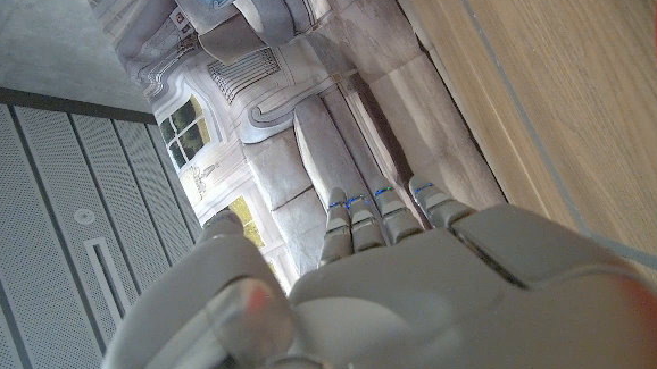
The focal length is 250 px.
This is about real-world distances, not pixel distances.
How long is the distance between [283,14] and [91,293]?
1.284 metres

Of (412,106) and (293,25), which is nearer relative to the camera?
(412,106)

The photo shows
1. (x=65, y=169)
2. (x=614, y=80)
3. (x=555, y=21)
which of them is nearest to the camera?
(x=614, y=80)

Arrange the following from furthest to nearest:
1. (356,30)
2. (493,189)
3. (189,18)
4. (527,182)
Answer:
(189,18)
(356,30)
(493,189)
(527,182)

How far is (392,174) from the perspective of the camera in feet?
2.062

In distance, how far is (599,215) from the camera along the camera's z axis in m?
0.310

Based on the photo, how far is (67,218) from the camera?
1092mm

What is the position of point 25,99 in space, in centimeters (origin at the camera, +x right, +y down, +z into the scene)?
(-139.4, -35.9, 114.8)

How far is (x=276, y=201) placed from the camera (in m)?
0.690

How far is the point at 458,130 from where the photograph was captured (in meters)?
0.628

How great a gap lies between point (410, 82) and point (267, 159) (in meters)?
0.413

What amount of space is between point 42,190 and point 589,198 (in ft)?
5.637

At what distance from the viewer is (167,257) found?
1403mm

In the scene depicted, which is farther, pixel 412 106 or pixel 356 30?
pixel 356 30

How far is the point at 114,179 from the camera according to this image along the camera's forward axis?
52.56 inches

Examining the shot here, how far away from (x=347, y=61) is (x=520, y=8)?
452 millimetres

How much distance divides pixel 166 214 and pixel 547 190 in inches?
68.59

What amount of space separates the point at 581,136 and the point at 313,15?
2.246ft

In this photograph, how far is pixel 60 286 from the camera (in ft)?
3.214

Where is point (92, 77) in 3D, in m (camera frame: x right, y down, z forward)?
(-1.188, -0.493, 1.263)

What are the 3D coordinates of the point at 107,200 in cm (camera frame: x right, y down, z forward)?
(-112.2, 7.6, 126.0)

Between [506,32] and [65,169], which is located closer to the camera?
[506,32]

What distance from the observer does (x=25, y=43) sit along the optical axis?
99.3 centimetres
